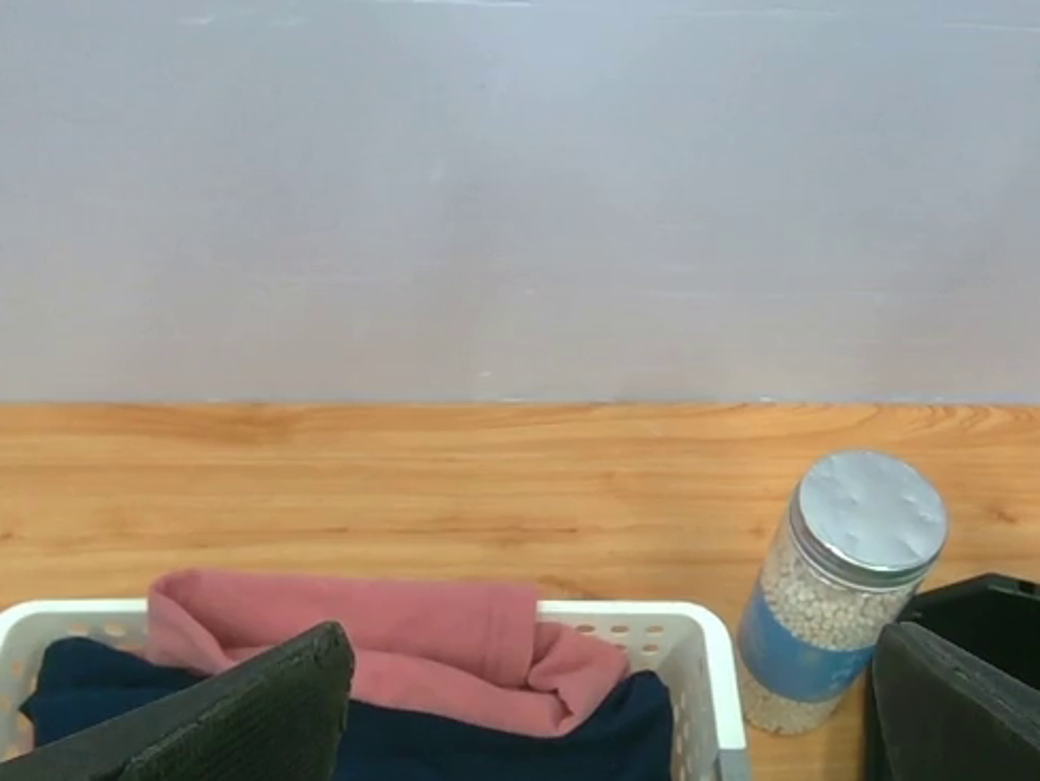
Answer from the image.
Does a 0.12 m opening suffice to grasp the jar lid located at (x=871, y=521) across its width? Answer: yes
